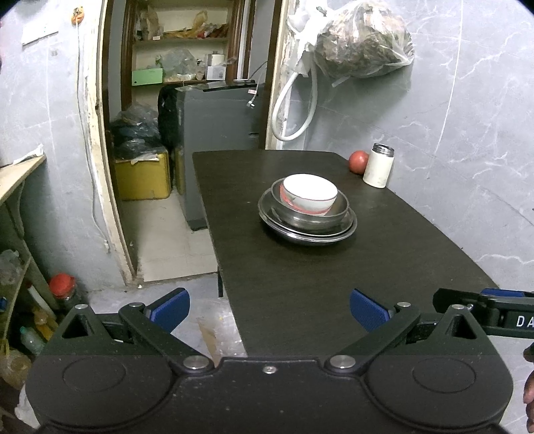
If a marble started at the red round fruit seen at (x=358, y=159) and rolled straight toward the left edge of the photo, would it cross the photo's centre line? yes
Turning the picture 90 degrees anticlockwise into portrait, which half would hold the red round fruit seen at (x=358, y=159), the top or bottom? top
